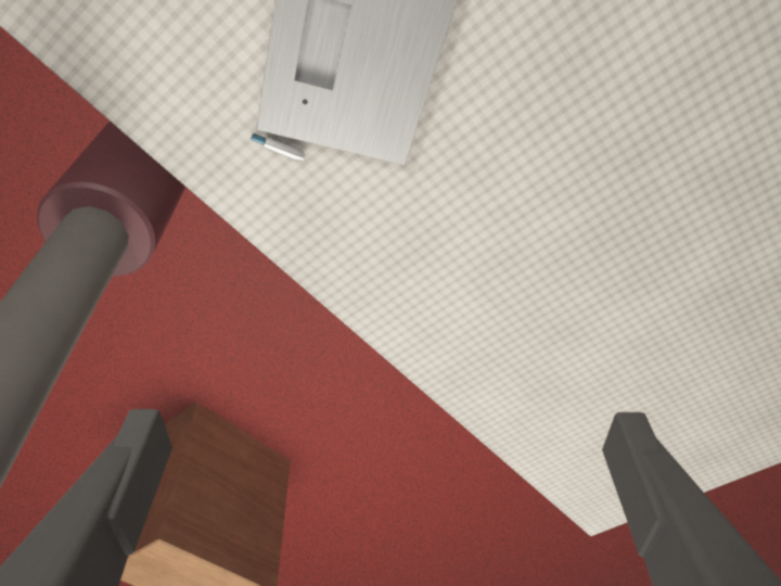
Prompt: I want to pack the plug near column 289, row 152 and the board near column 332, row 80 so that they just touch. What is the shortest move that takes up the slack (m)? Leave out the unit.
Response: 0.009

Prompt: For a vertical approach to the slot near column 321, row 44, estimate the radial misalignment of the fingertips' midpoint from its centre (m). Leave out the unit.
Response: 0.034

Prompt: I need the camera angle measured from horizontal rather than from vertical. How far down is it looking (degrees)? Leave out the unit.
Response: 51

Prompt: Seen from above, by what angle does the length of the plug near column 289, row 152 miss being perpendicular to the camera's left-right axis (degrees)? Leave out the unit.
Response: 62

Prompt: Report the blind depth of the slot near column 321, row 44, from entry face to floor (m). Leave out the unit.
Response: 0.007

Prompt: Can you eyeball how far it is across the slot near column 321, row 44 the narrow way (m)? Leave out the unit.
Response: 0.027

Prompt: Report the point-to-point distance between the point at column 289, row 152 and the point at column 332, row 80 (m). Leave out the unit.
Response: 0.065

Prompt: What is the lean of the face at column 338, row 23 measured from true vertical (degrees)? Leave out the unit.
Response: 90

